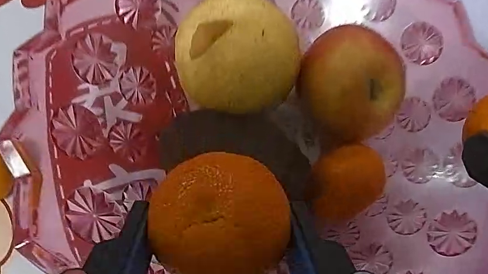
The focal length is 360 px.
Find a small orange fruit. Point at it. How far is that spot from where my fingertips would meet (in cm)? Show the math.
Where the fingertips would meet: pixel (212, 215), depth ≈ 13.1 cm
Small orange fruit: pixel (220, 211), depth ≈ 9.5 cm
Ahead = object depth - fingertip depth = 9.5 - 13.1 = -3.6 cm
Right of the fingertips ≈ 0.2 cm
Down from the fingertips ≈ -1.1 cm
Straight-line distance = √(ahead² + right² + down²) = √((-3.6)² + 0.2² + (-1.1)²) = 3.8 cm
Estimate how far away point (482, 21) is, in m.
0.284
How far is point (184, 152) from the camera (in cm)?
16.6
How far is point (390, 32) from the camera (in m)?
0.216
